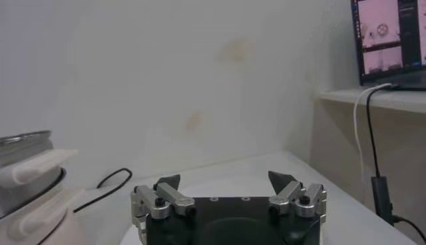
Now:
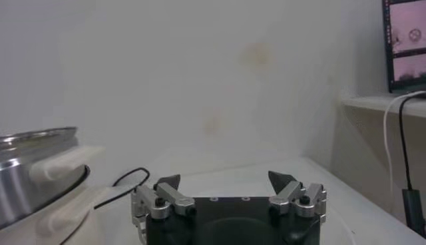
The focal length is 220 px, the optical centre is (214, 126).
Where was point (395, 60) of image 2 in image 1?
[364, 54]
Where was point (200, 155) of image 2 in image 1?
[183, 153]
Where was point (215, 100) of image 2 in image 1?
[195, 98]
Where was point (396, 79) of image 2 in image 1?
[366, 72]
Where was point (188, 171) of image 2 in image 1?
[171, 169]
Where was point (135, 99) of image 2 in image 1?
[115, 100]
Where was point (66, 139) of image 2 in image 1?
[38, 143]
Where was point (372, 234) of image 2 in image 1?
[340, 219]
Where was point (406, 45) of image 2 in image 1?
[375, 40]
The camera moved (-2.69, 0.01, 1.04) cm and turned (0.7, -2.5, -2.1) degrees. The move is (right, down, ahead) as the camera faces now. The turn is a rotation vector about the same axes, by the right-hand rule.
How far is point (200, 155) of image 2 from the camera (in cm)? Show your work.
In image 1: (183, 153)
Lens distortion: small
Corrected for the turn = (183, 153) rotated by (-0.7, 2.5, 2.1) degrees = (192, 155)
Shift in x = 192 - 200 = -8 px, too small to triangulate
Depth by eye: about 65.7 cm
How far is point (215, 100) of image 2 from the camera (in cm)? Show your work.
In image 1: (195, 98)
Lens distortion: small
Corrected for the turn = (195, 98) rotated by (-0.7, 2.5, 2.1) degrees = (206, 100)
Shift in x = 206 - 215 = -9 px, too small to triangulate
Depth by eye: about 63.0 cm
